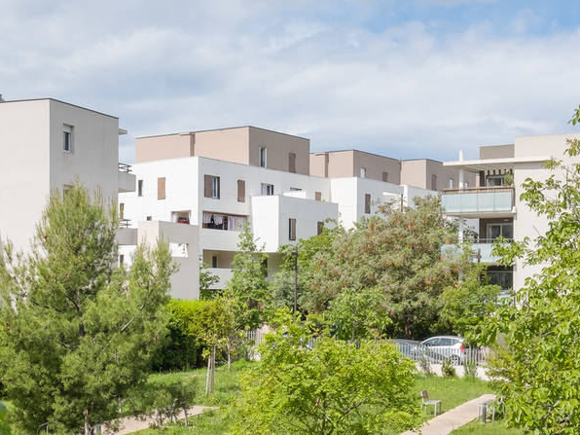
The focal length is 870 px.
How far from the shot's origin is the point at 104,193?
1484 inches

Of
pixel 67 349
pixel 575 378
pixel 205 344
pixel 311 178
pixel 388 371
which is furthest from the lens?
pixel 311 178

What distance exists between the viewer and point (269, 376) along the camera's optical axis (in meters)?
13.7

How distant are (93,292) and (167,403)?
9.30ft

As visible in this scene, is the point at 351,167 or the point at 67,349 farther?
the point at 351,167

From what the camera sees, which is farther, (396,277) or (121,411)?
(396,277)

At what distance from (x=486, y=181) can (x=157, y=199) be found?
24098mm

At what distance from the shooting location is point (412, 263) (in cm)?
4347

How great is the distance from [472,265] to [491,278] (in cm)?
631

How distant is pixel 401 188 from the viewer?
71.6 m

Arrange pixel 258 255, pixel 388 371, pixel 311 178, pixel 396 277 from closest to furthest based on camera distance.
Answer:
pixel 388 371, pixel 396 277, pixel 258 255, pixel 311 178

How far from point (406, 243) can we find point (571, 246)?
30.4 metres

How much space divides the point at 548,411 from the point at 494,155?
61.2 meters

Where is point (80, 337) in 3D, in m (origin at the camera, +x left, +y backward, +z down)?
(4.30, -17.55, 2.45)

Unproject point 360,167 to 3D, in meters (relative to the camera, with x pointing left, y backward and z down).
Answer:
(-6.00, -75.90, -4.21)

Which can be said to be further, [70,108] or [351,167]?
[351,167]

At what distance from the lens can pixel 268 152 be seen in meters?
67.2

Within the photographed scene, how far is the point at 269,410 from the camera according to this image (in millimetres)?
13316

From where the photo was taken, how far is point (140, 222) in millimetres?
44187

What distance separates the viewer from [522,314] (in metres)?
10.4

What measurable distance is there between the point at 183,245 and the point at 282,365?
32.5m

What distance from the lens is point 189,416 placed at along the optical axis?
2670 cm

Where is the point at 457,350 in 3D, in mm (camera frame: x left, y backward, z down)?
(-7232, -37919, 5781)
